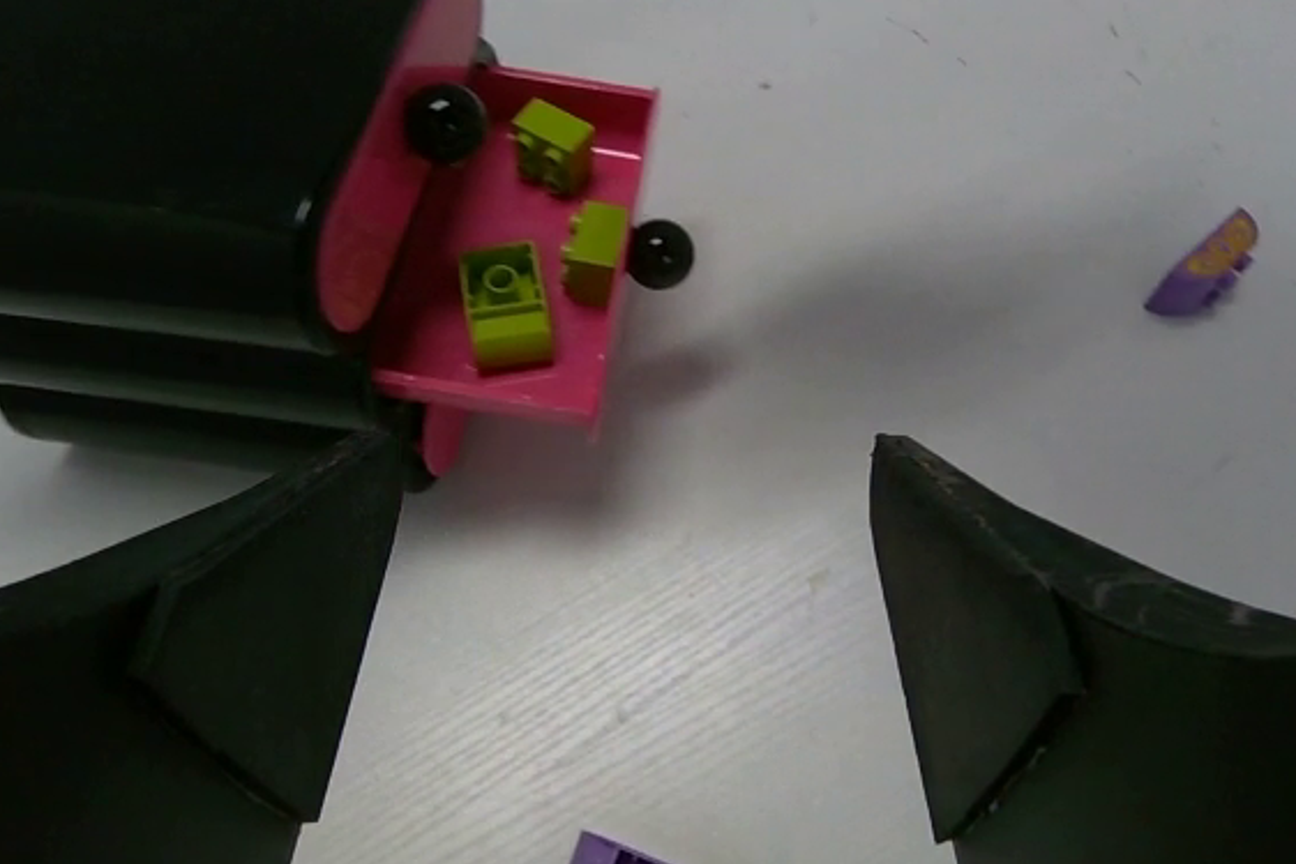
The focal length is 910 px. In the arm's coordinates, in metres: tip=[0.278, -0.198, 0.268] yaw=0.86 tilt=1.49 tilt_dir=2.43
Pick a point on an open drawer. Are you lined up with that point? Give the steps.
Open drawer: at (416, 319)
Going straight down, the gripper lands at: (652, 759)
Offset right in the picture ≈ -0.099 m
Offset up in the picture ≈ 0.156 m
Picture right, in the arm's axes = (cos(yaw), sin(yaw)) = (cos(0.86), sin(0.86)) = (0.652, 0.758)
Picture up, in the arm's axes = (-sin(yaw), cos(yaw)) = (-0.758, 0.652)
Move = offset right × picture right + offset up × picture up = -0.099 × (0.652, 0.758) + 0.156 × (-0.758, 0.652) = (-0.183, 0.027) m
Target = tip + move = (0.278, -0.198) + (-0.183, 0.027) = (0.095, -0.171) m
Distance to move = √((-0.183)² + 0.027²) = 0.185 m
Lined up (within 0.02 m)? 0.185 ≥ 0.02, so no
